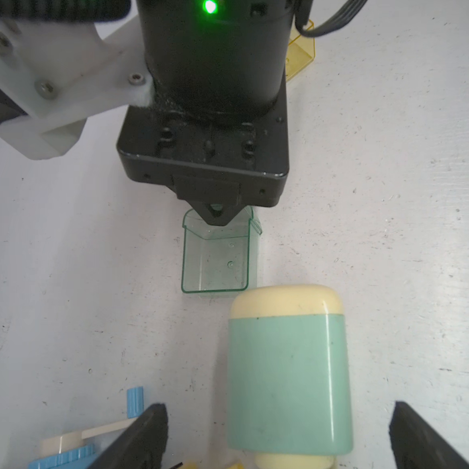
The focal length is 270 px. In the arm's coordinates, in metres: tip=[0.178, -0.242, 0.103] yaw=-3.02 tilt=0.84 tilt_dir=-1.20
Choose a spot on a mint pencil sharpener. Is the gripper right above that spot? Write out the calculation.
Mint pencil sharpener: at (289, 373)
Going straight down, the gripper lands at: (279, 400)
Error right in the image ~ 0.004 m
Error up in the image ~ 0.011 m
Image right, in the arm's axes = (cos(yaw), sin(yaw)) = (cos(-3.02), sin(-3.02)) = (-0.993, -0.121)
Image up, in the arm's axes = (-sin(yaw), cos(yaw)) = (0.121, -0.993)
Move = error right * image right + error up * image up = 0.004 * (-0.993, -0.121) + 0.011 * (0.121, -0.993) = (-0.003, -0.011) m
New position = tip + move = (0.178, -0.242) + (-0.003, -0.011) = (0.175, -0.253) m
Distance to move = sqrt((-0.003)**2 + (-0.011)**2) = 0.011 m
Lined up (within 0.02 m)? 0.011 < 0.02, so yes
